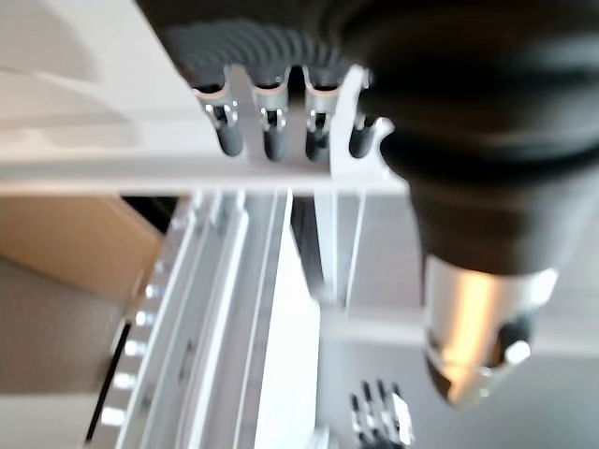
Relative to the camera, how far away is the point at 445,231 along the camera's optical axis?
0.250ft

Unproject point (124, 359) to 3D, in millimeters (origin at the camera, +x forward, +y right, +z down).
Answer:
(267, -164, 107)

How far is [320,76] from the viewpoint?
0.387 feet

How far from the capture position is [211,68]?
82 mm

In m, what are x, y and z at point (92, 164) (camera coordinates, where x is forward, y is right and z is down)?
(0.266, -0.193, -0.070)

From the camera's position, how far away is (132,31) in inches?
6.62

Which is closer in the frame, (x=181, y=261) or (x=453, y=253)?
(x=453, y=253)

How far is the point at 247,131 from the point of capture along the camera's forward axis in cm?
22.4

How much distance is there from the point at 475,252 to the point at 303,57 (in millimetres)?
65

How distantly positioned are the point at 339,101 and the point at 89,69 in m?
0.167

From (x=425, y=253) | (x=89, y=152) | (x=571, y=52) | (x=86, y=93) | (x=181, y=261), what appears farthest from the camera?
(x=181, y=261)

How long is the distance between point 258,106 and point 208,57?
0.076m

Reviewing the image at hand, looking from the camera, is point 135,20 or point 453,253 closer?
point 453,253

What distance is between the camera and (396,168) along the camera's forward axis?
2.78 inches

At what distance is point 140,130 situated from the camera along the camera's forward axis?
23.4cm

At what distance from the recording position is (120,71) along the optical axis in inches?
7.55

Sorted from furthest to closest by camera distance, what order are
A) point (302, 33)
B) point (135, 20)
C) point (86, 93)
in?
point (86, 93) → point (135, 20) → point (302, 33)

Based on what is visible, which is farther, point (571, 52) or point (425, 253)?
point (425, 253)

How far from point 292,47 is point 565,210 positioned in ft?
0.227

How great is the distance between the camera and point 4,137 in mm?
250

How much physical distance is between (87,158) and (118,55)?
0.411 feet

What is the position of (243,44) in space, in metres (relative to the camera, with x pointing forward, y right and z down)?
(0.069, -0.015, -0.047)

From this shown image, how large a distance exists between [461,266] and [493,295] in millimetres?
16
